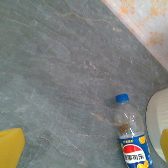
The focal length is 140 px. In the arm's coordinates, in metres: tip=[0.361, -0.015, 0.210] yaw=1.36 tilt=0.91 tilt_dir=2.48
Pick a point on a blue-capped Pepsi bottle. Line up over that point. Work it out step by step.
Blue-capped Pepsi bottle: at (131, 140)
Spot straight below the gripper: (42, 134)
Offset right in the picture ≈ 0.172 m
Offset up in the picture ≈ -0.012 m
Picture right, in the arm's axes = (cos(yaw), sin(yaw)) = (cos(1.36), sin(1.36)) = (0.209, 0.978)
Picture up, in the arm's axes = (-sin(yaw), cos(yaw)) = (-0.978, 0.209)
Move = offset right * picture right + offset up * picture up = 0.172 * (0.209, 0.978) + (-0.012) * (-0.978, 0.209) = (0.048, 0.166) m
New position = tip + move = (0.361, -0.015) + (0.048, 0.166) = (0.409, 0.151) m
Length of the move = sqrt(0.048^2 + 0.166^2) = 0.173 m
Lined up before the move (within 0.02 m)? 0.173 >= 0.02, so no
